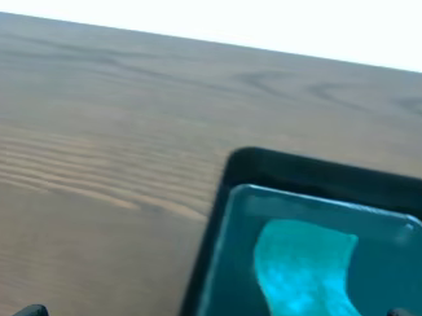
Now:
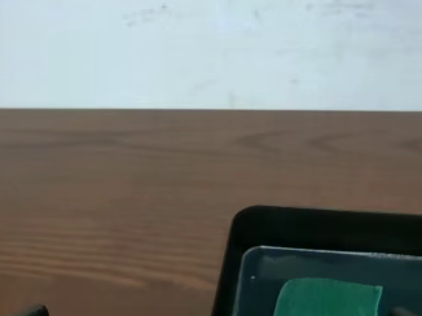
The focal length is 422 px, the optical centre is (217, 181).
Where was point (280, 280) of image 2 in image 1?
[264, 218]
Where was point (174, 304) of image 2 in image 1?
[163, 229]
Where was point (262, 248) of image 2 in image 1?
[251, 186]
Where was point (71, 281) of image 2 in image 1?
[67, 197]
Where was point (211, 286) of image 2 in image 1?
[201, 217]
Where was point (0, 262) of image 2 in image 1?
out of view
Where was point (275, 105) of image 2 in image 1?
[279, 45]
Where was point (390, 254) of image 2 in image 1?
[368, 207]
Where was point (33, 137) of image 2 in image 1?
[30, 47]
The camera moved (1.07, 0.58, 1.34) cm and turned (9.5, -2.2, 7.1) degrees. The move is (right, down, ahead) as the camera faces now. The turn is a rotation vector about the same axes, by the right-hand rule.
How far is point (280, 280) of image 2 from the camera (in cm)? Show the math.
Same point in image 1: (264, 218)
Lens distortion: small
With the camera's turn undone = (264, 218) rotated by (-9.5, 2.2, -7.1) degrees = (291, 283)
Disparity in x = 291 − 280 = 11 px
Pixels from centre = 291 − 217 = 74 px
Depth = (focal length × move right − pixels from centre × move ahead) / disparity = (422 × 1.07 − 74 × 1.34) / 11 = (451.54 − 99.16) / 11 = 352.38 / 11 = 32.0 cm
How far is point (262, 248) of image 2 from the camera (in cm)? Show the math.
Same point in image 1: (251, 186)
Lens distortion: small
With the camera's turn undone = (251, 186) rotated by (-9.5, 2.2, -7.1) degrees = (273, 251)
Disparity in x = 273 − 262 = 11 px
Pixels from centre = 273 − 217 = 56 px
Depth = (focal length × move right − pixels from centre × move ahead) / disparity = (422 × 1.07 − 56 × 1.34) / 11 = (451.54 − 75.04) / 11 = 376.5 / 11 = 34.2 cm
